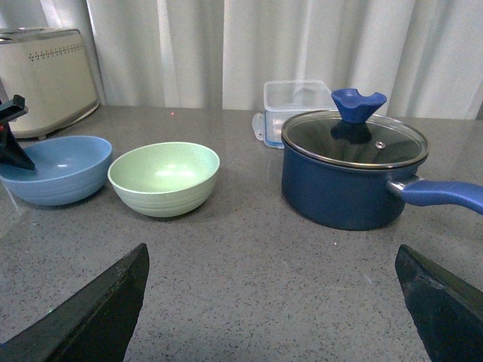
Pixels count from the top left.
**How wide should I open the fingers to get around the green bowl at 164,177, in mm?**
~121 millimetres.

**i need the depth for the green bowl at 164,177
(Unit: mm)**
~417 millimetres.

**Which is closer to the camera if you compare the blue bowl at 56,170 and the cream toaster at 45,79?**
The blue bowl.

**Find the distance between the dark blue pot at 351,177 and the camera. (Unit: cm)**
~29.9 centimetres.

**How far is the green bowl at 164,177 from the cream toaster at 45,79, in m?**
~0.347 metres.

